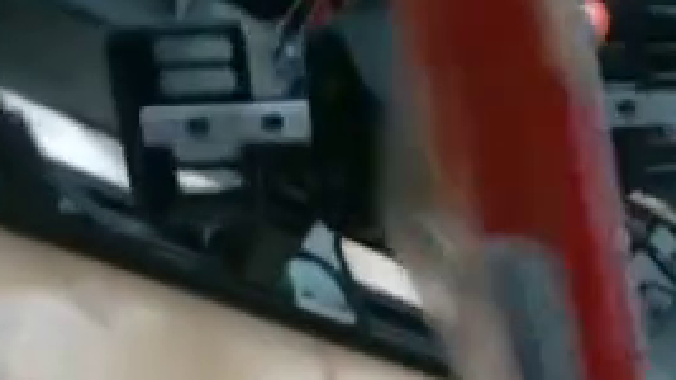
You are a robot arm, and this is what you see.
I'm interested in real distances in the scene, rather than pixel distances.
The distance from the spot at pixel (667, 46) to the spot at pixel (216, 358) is 35.5 centimetres.
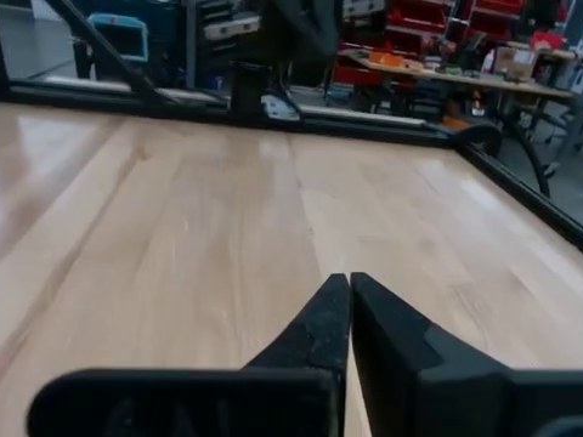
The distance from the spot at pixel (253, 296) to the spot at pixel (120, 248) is 11.5 centimetres.
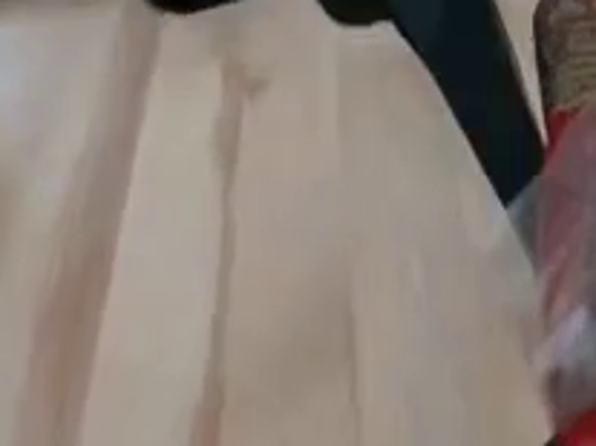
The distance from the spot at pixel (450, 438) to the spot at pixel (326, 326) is 7.1 centimetres.
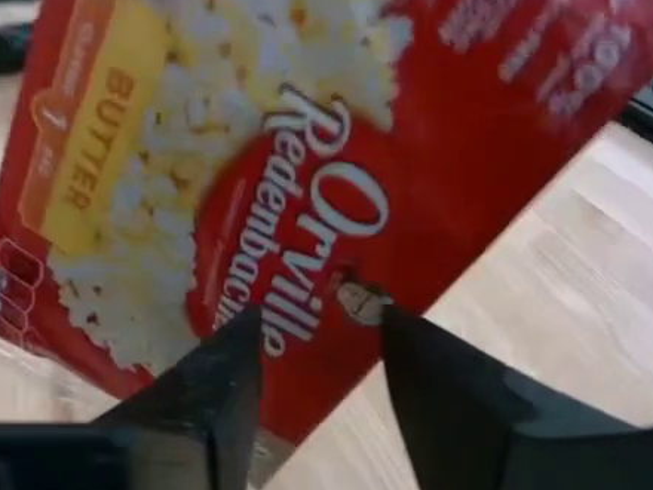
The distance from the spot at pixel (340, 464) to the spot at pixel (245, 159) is 17.1 centimetres.
